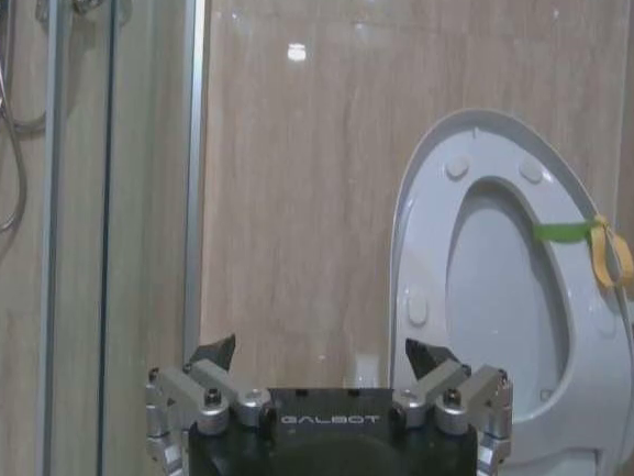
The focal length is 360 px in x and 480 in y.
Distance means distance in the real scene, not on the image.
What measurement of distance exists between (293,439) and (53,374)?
49.0cm

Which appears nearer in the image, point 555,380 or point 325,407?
point 325,407

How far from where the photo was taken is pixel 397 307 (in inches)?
23.08

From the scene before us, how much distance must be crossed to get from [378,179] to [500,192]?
328 mm

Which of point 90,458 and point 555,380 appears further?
point 555,380

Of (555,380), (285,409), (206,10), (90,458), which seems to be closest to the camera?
(285,409)

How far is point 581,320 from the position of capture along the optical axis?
58.1cm

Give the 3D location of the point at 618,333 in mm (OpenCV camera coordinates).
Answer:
(478, 114, 574)

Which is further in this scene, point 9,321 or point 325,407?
point 9,321

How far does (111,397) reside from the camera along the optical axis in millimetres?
552

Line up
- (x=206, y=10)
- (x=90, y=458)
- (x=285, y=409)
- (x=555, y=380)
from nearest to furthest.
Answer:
(x=285, y=409) → (x=90, y=458) → (x=555, y=380) → (x=206, y=10)

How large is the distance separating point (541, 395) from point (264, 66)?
810 millimetres

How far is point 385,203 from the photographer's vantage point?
931 mm

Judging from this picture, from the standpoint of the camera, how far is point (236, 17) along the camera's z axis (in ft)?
2.998

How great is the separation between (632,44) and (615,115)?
0.448 feet

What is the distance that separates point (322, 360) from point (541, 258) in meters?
0.523

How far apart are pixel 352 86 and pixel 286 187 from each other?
25.9cm

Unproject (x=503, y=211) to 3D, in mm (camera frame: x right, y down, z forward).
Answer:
(347, -37, 667)

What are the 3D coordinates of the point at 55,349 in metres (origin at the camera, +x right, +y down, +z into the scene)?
(-0.350, 0.111, 0.467)

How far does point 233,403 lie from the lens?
137 millimetres

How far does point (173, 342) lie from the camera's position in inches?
33.93

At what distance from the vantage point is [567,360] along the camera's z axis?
58.4 cm

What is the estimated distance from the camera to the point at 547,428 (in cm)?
57.4
